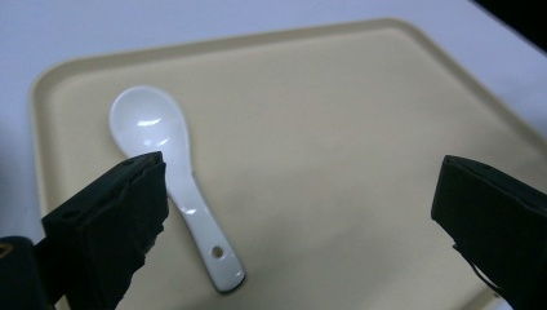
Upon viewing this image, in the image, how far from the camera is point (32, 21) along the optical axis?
0.773ft

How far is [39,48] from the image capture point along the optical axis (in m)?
0.220

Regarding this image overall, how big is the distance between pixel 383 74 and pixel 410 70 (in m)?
0.038

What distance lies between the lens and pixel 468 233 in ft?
0.252

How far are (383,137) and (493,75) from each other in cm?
20.7

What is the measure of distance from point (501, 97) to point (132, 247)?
1.246 ft

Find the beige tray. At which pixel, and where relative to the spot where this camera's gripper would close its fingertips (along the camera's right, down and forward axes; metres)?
(361, 129), offset (0.065, -0.029, 0.122)

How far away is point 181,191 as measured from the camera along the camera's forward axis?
16.7cm

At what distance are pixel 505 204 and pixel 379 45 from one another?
0.943ft

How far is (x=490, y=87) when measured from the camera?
0.314 meters

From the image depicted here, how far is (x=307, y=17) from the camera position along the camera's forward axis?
322mm

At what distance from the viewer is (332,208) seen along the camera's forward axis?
189 millimetres

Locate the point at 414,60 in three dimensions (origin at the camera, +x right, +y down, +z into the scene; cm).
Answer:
(15.8, -10.6, 31.1)

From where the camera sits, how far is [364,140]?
0.753ft

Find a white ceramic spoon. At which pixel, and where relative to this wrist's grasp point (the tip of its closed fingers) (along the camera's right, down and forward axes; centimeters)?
(172,175), offset (-7.1, 0.5, 5.7)

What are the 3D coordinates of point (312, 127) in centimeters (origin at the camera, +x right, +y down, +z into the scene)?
(3.2, -2.3, 22.6)

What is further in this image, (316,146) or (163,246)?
(316,146)

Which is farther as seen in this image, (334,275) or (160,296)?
(334,275)

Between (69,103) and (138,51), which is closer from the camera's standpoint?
(69,103)
